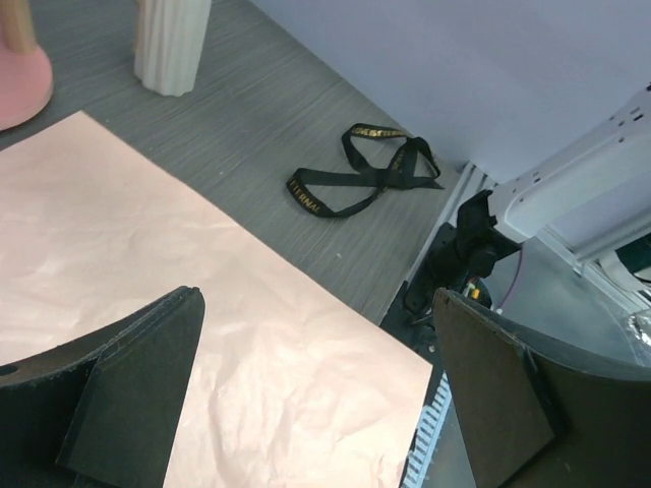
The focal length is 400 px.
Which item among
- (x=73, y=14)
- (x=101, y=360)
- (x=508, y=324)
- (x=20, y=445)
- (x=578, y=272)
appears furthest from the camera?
(x=578, y=272)

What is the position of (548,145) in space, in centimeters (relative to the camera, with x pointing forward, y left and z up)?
(72.5, -40.7, 18.4)

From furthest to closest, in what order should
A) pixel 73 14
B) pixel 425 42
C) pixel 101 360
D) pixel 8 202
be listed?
pixel 425 42, pixel 73 14, pixel 8 202, pixel 101 360

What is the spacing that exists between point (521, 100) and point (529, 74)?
45 mm

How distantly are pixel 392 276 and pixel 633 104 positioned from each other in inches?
13.00

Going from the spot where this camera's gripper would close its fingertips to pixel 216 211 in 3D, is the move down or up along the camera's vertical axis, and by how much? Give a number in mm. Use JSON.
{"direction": "up", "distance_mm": 61}

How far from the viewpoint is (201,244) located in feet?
1.540

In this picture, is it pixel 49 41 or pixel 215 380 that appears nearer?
pixel 215 380

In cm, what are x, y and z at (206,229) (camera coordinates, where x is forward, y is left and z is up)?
(48.2, 14.4, 2.0)

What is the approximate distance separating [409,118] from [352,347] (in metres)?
0.514

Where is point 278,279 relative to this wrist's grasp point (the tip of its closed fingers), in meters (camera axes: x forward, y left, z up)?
(0.342, 0.056, -0.022)

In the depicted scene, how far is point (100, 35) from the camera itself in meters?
0.565

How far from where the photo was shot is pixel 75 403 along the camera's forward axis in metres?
0.072

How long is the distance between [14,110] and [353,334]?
45.6 centimetres

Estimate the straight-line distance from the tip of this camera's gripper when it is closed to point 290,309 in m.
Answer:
0.335

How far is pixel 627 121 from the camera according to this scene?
367mm

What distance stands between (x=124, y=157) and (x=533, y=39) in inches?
24.84

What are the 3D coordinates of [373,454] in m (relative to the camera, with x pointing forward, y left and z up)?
(0.425, -0.051, -0.224)

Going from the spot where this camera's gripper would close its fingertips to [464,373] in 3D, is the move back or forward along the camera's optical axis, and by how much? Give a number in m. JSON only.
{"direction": "back", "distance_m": 0.032}

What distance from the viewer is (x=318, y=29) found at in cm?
76.8

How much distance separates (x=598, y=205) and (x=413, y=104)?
1.294 feet

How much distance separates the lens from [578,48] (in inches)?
23.94

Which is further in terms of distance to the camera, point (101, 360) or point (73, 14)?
point (73, 14)

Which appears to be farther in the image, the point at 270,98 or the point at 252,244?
the point at 270,98

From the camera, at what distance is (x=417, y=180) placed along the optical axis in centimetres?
69.9

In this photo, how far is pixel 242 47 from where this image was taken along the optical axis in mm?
689

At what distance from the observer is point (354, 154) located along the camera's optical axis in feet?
2.142
